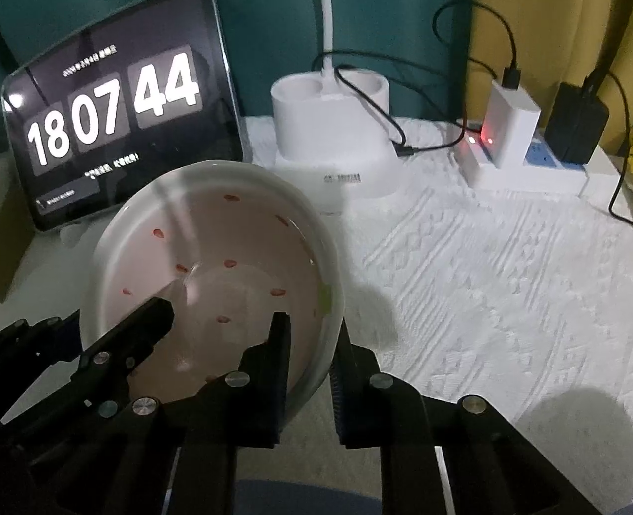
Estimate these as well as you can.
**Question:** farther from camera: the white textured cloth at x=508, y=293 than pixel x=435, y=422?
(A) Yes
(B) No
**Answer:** (A) Yes

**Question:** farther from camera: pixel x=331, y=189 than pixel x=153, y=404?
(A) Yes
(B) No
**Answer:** (A) Yes

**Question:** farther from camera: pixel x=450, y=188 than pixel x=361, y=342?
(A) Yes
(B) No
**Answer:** (A) Yes

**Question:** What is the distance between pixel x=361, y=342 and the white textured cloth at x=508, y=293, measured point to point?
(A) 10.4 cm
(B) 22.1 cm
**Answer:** (A) 10.4 cm

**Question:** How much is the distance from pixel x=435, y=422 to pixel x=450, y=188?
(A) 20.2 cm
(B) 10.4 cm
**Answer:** (A) 20.2 cm

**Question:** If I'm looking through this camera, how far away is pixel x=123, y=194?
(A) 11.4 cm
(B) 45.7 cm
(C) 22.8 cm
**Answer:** (C) 22.8 cm

